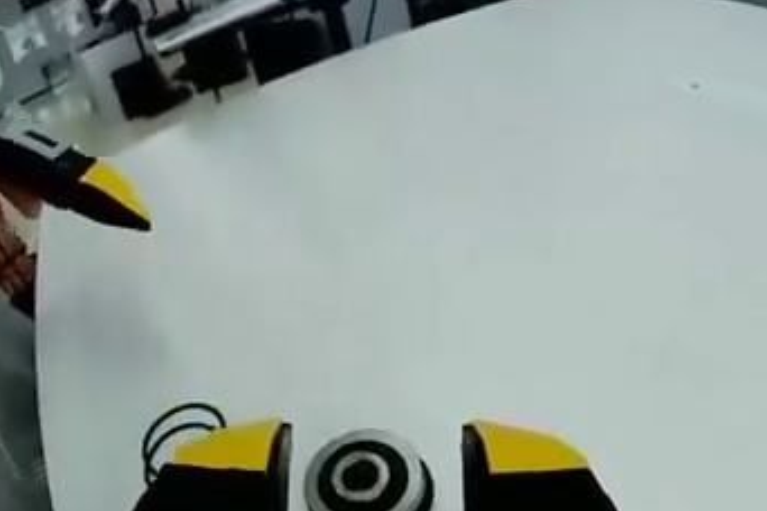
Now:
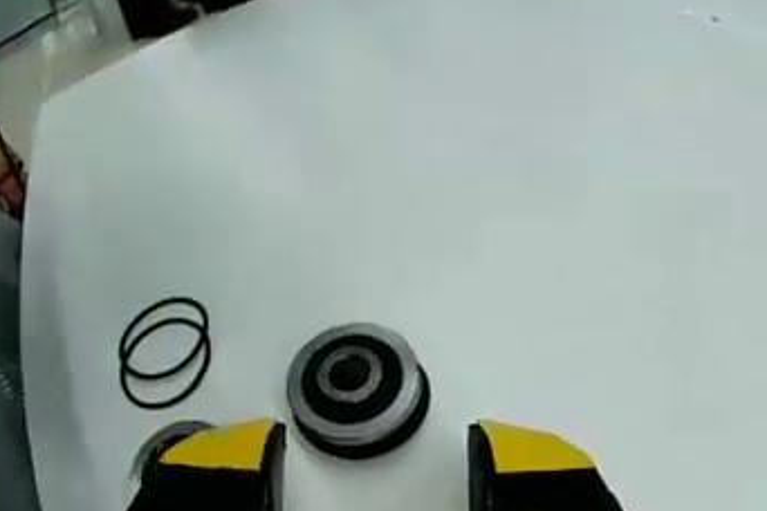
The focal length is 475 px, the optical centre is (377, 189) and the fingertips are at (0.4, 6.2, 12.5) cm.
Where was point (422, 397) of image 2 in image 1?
[426, 493]
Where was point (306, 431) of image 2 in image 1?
out of view
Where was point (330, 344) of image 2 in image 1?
[342, 449]
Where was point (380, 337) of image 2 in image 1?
[386, 442]
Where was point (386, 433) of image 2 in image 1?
out of view
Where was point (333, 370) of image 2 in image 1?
[345, 473]
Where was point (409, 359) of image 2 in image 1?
[413, 459]
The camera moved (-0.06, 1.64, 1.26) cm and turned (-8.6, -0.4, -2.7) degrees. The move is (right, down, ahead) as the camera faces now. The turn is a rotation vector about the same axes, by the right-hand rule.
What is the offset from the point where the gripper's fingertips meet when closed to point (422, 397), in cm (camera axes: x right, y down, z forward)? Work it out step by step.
In image 1: (426, 493)
Lens distortion: too large to triangulate
Estimated depth ≈ 13.7 cm
Right of the camera ≈ 1.4 cm
Down from the camera ≈ 6.5 cm
Offset = (right, down, depth) - fingertips = (1.4, 6.5, 13.7) - (0.4, 6.2, 12.5) = (1.0, 0.3, 1.2) cm
Is that point where the fingertips would close? maybe
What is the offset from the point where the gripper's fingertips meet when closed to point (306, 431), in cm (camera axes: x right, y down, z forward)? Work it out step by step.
In image 1: out of view, so can't triangulate
Estimated depth ≈ 13.1 cm
Right of the camera ≈ -2.2 cm
Down from the camera ≈ 7.4 cm
Offset = (right, down, depth) - fingertips = (-2.2, 7.4, 13.1) - (0.4, 6.2, 12.5) = (-2.6, 1.2, 0.6) cm
Is that point where the fingertips would close? maybe
